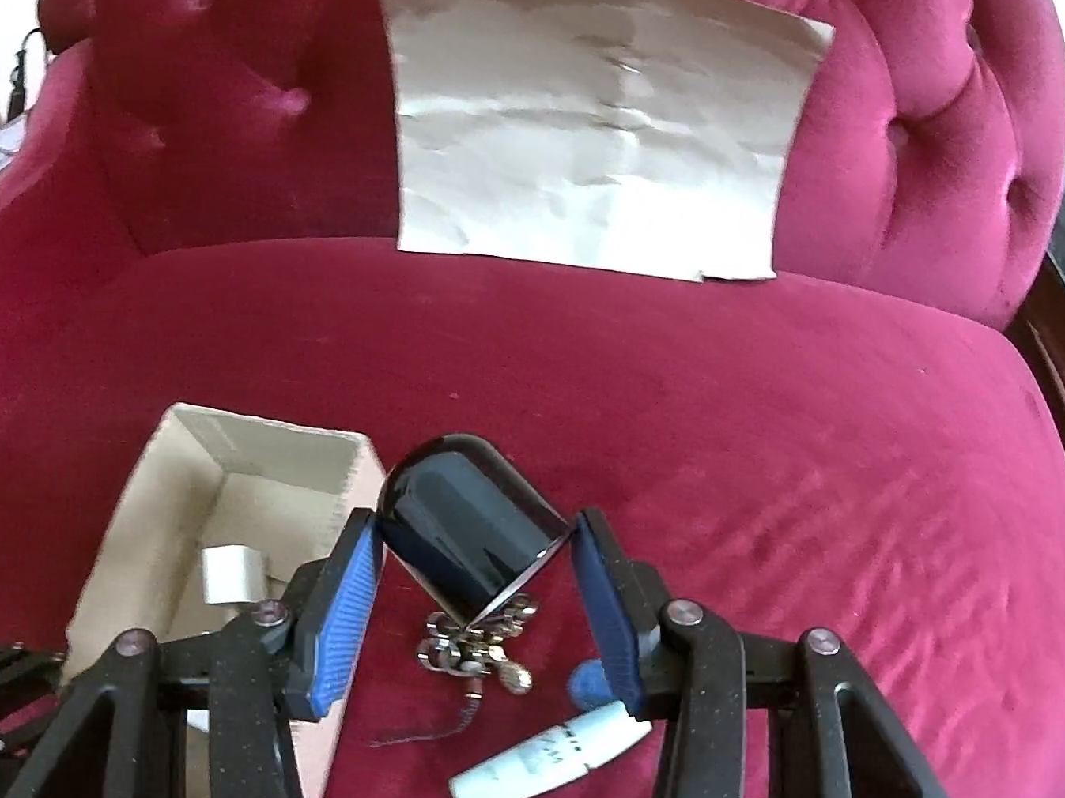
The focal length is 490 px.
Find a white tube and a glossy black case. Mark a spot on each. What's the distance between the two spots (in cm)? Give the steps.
White tube: pixel (547, 758), depth: about 15.6 cm
Glossy black case: pixel (460, 536), depth: about 10.0 cm
Gap across the image: about 12.2 cm
Depth gap = 15.6 - 10.0 = 5.6 cm
Distance = sqrt(gap across the image^2 + depth gap^2) = sqrt(12.2^2 + 5.6^2) = 13.4 cm
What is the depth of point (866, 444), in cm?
23.9
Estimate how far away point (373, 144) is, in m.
0.36
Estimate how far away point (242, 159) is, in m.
0.39
